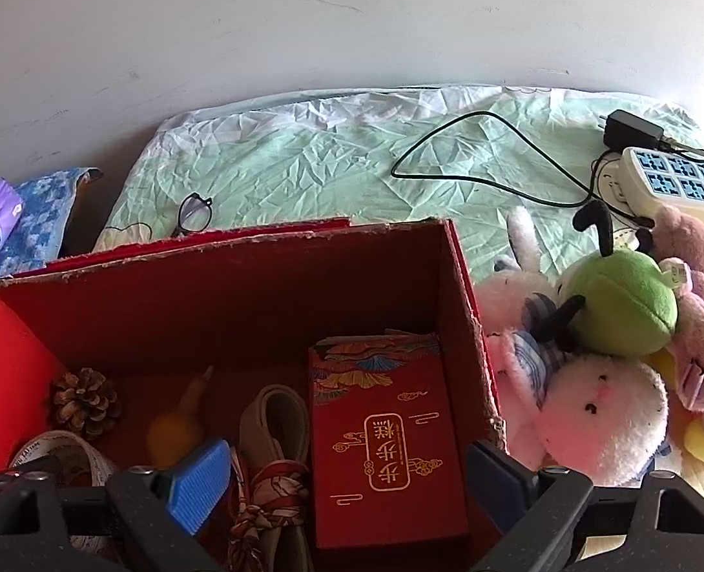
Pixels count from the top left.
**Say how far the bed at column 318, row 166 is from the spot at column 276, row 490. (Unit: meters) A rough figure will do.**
0.36

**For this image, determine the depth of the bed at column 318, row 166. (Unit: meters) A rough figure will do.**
0.51

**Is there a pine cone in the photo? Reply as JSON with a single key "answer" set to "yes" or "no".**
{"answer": "yes"}

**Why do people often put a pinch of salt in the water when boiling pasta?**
They add salt so that the pasta takes on more flavour as it cooks.

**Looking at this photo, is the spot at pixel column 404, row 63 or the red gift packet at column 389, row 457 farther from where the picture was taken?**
spot at pixel column 404, row 63

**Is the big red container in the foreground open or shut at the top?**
It is open at the top.

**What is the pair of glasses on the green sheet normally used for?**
Glasses are normally worn to help a person see more clearly.

